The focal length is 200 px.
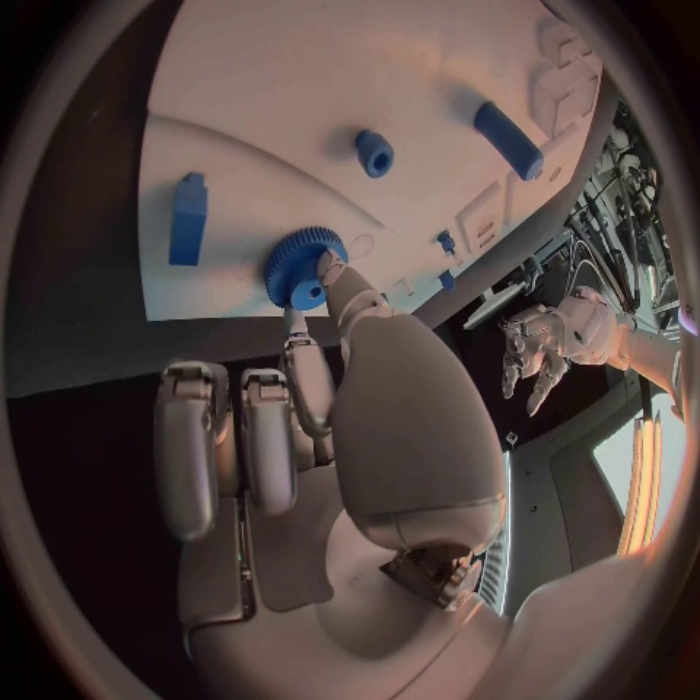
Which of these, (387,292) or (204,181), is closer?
(204,181)

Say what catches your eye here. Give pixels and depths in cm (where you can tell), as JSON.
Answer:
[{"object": "gear", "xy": [302, 266], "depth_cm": 11.6}, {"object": "blue block", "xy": [185, 219], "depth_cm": 4.7}, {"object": "blue cylinder", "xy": [506, 140]}]

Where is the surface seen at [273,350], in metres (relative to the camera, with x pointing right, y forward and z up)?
(-0.092, 0.245, 0.000)

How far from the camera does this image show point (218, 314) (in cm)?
13.2

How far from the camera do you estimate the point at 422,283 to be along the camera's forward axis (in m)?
0.265

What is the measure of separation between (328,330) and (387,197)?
18.2 cm

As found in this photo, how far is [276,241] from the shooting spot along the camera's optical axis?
10.5 cm

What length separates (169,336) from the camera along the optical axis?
122mm

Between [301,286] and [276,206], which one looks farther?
[301,286]

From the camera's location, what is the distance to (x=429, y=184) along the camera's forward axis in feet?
0.338

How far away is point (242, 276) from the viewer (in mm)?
115

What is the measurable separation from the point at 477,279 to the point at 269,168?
48.1 centimetres

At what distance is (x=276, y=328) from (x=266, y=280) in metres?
0.088

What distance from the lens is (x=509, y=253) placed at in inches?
12.76

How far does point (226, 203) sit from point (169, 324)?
0.309ft

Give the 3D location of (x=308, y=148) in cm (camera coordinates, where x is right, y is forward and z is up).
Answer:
(-1.4, 5.9, 6.2)

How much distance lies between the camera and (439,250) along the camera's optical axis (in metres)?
0.200

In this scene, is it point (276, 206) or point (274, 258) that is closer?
point (276, 206)
